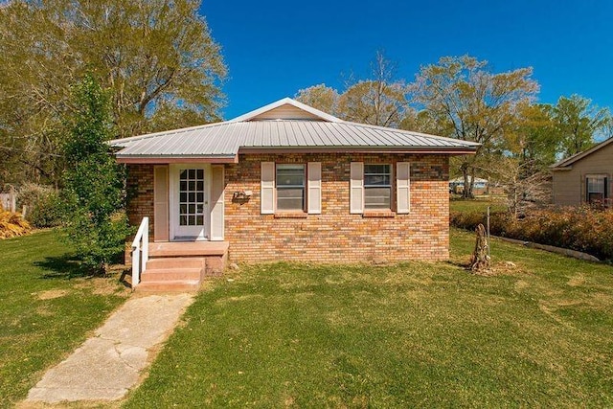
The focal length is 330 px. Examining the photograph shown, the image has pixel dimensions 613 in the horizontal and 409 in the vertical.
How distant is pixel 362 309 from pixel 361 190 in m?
4.01

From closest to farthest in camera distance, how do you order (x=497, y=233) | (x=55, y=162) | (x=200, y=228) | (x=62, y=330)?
(x=62, y=330) → (x=200, y=228) → (x=497, y=233) → (x=55, y=162)

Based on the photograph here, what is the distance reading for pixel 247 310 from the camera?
552cm

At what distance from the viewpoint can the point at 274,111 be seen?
11.8 m

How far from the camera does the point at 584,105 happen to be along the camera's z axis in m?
36.2

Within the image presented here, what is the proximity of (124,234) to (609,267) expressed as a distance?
11796mm

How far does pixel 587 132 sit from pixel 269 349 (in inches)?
1804

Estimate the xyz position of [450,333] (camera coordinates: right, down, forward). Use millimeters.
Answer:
(2018, 1810, 4668)

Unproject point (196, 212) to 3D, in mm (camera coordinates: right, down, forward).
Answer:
(-2867, 200, 8719)

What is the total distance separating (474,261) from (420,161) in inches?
113

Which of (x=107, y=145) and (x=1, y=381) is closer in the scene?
(x=1, y=381)

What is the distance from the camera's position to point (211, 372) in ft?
12.1

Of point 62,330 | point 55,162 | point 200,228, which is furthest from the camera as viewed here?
point 55,162

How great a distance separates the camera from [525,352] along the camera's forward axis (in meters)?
4.14

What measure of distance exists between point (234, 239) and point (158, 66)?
1566 cm

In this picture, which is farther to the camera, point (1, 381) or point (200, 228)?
point (200, 228)

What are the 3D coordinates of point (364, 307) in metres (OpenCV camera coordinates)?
(0.98, 1.75, 5.64)

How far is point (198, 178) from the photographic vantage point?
871cm

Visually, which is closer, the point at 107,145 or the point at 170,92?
the point at 107,145

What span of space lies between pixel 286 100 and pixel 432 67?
994 inches

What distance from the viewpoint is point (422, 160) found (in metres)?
8.97

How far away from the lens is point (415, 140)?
9.05 m

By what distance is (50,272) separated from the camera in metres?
7.95
